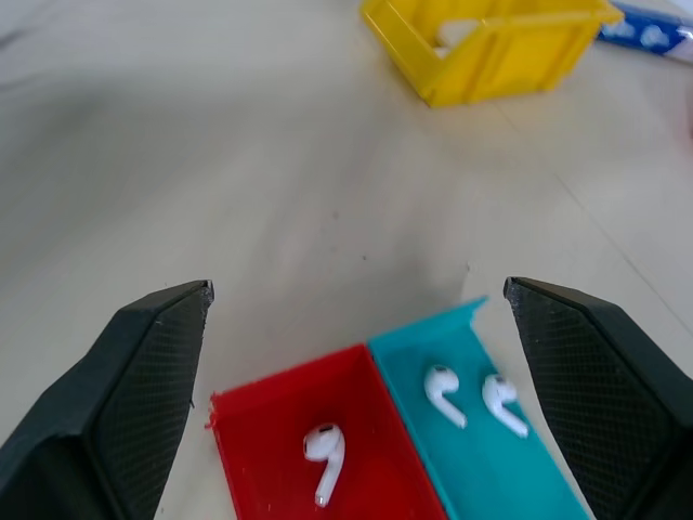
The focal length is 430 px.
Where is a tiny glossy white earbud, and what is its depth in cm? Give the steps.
Location: (499, 392)
Opposite edges: (493, 375), (511, 429)
Size in the image = sqrt((511 - 493)**2 + (429 - 375)**2) = 57 px
Physical size ~ 2.7 cm
Distance = focal length * physical size / size in the image = 430 * 2.7 / 57 = 20.4 cm
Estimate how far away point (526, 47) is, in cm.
32.9
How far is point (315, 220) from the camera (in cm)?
27.4
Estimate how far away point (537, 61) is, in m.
0.352
